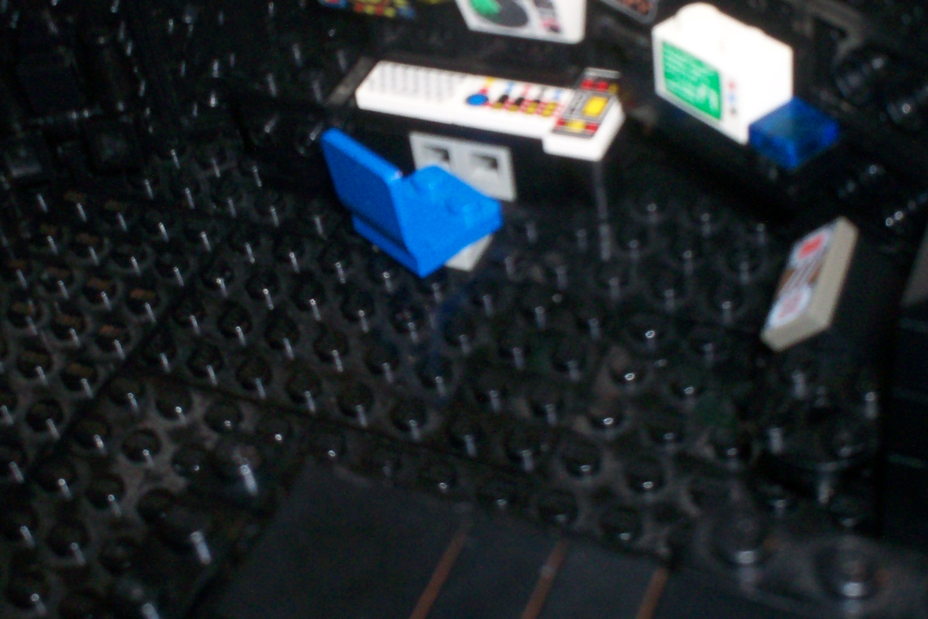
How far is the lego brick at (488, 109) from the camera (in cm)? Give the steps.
Edges: (359, 83), (620, 127)
Real size: about 3.9 cm
Apparent size = sqrt((620 - 359)^2 + (127 - 83)^2) = 265 px
Focal length: about 1460 px
Distance from the camera = focal length * real size / apparent size = 1460 * 3.9 / 265 = 21.5 cm
